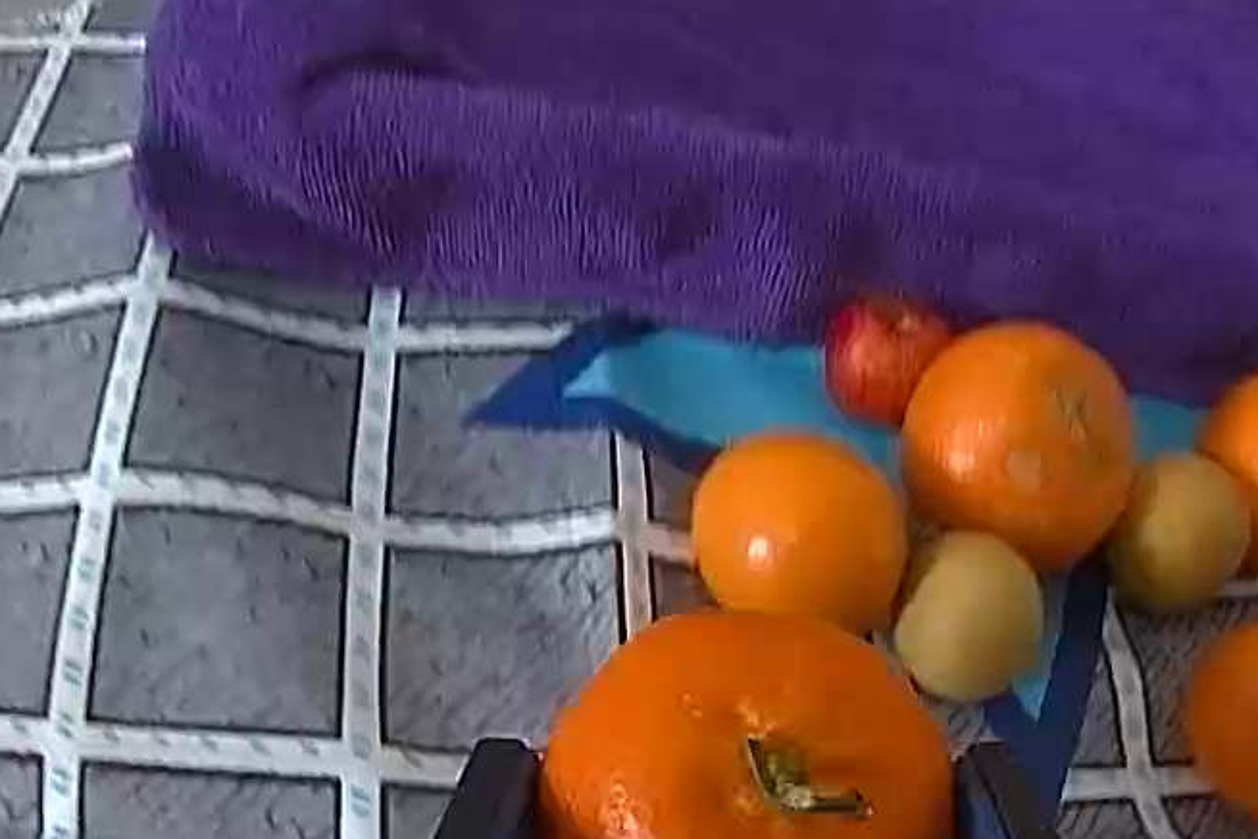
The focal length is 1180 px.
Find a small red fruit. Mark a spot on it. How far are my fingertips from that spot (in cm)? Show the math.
Where the fingertips would meet: pixel (742, 780), depth ≈ 13.1 cm
Small red fruit: pixel (885, 339), depth ≈ 20.3 cm
Forward = object depth − fingertip depth = 20.3 − 13.1 = 7.2 cm
Right of the fingertips ≈ 2.5 cm
Down from the fingertips ≈ -5.8 cm
Total distance = √(forward² + right² + down²) = √(7.2² + 2.5² + (-5.8)²) = 9.6 cm
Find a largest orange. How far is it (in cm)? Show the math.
Location: (747, 789)
Edges: (543, 813), (951, 813)
Span in pixels = 951 − 543 = 408 px
Real span ≈ 3.8 cm
Distance from the camera = focal length × real span ÷ span in pixels = 1180 × 3.8 ÷ 408 = 11.0 cm
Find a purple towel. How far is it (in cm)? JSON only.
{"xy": [641, 18], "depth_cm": 26.3}
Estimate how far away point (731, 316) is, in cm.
21.2
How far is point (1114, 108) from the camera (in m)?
0.293
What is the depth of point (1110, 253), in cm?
21.0
